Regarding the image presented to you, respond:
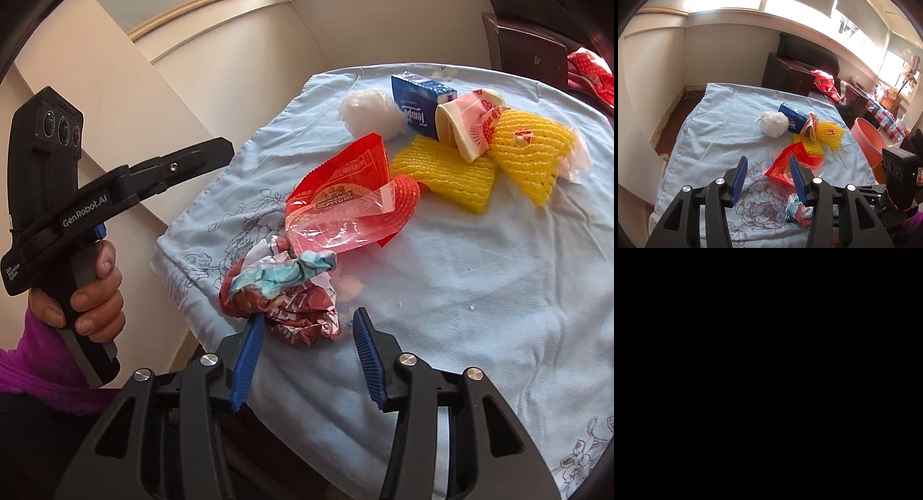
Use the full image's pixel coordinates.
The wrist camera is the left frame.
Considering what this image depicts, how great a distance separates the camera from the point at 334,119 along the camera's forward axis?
275 mm

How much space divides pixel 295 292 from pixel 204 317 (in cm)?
9.4

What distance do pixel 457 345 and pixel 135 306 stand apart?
905 millimetres

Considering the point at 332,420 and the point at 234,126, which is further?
the point at 234,126

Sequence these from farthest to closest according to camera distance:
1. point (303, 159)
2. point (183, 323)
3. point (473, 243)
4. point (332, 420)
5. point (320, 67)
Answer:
point (320, 67), point (183, 323), point (303, 159), point (473, 243), point (332, 420)

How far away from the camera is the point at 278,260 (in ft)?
0.411

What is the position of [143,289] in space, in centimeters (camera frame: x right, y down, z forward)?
(-57.9, 12.6, 68.1)

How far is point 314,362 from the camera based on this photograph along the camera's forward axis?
0.391ft

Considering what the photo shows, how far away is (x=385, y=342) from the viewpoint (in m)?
0.089

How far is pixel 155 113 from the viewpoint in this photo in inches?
16.66

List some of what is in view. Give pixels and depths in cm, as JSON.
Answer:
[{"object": "rolled pink-and-cream wrapper", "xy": [469, 123], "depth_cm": 13.1}, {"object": "crumpled wrapper", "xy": [284, 296], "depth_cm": 11.9}]

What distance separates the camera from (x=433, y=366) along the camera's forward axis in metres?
0.097

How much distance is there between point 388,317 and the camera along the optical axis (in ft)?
0.405

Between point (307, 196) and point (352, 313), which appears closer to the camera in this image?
point (352, 313)

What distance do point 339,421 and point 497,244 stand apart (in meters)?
0.137

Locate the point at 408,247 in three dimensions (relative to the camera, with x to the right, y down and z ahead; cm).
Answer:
(6.4, -0.3, 14.1)

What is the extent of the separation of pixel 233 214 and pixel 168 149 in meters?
0.437

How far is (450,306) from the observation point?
11.0cm
